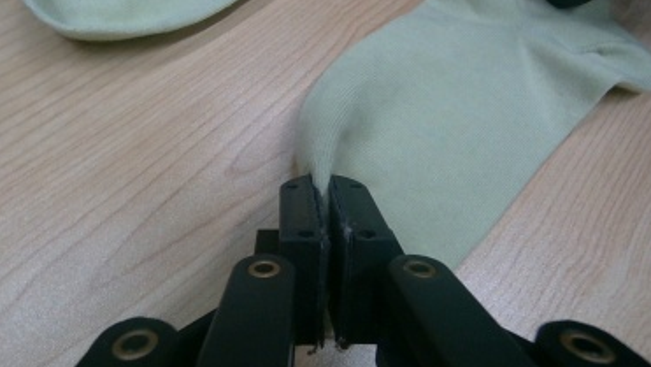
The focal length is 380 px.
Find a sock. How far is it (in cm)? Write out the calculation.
Location: (446, 104)
Opposite edges: (395, 19), (532, 172)
Apparent span = sqrt((532 - 395)^2 + (172 - 19)^2) = 205 px
True span ≈ 7.5 cm
Depth = focal length * true span / apparent span = 380 * 7.5 / 205 = 13.9 cm
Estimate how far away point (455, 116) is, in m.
0.125
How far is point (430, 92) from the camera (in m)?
0.129
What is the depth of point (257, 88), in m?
0.135
